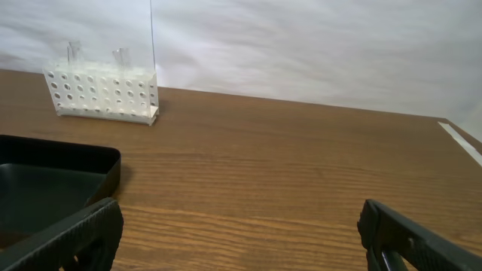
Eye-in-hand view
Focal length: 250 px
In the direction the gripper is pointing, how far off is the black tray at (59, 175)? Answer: ~19.1 cm.
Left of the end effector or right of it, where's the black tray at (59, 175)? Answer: Left.
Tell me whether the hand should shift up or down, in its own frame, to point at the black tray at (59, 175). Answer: Down.
